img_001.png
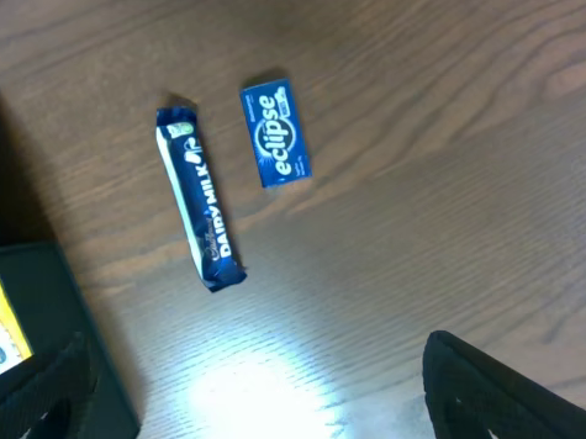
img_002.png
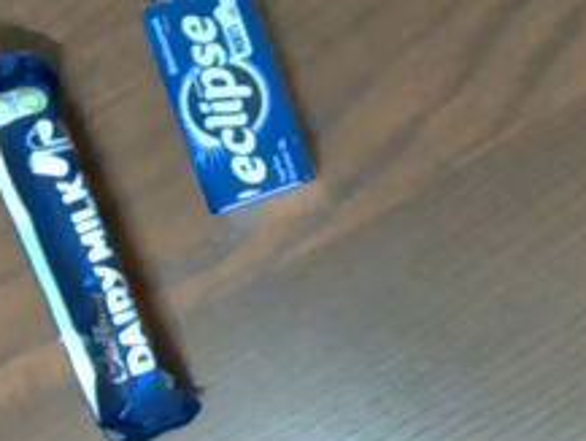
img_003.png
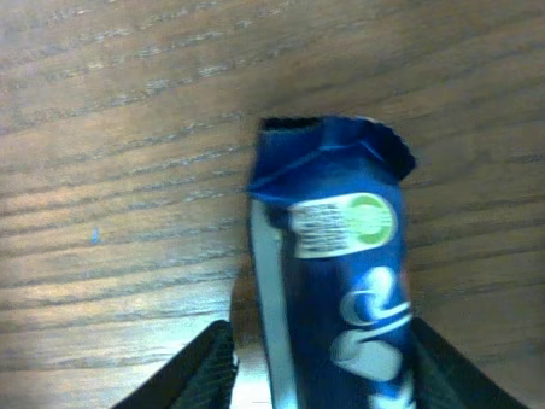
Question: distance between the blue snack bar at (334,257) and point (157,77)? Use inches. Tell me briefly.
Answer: roughly 2.5 inches

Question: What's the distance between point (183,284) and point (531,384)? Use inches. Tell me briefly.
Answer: roughly 3.6 inches

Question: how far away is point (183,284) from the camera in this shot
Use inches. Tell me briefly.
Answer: 4.1 inches or so.

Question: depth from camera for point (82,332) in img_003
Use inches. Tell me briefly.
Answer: 4.4 inches or so.

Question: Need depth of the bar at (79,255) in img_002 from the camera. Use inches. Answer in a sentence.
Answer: It's about 12.4 inches away.

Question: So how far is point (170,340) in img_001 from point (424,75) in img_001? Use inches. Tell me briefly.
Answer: ~11.8 inches

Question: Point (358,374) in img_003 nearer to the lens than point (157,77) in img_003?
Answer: yes

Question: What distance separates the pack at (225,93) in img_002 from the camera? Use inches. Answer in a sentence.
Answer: Its depth is about 12.2 inches.

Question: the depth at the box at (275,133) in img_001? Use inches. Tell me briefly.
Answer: 11.9 inches from the camera.

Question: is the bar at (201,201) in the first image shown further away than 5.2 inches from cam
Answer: yes

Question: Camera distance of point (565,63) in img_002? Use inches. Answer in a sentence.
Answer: It's about 12.4 inches away.

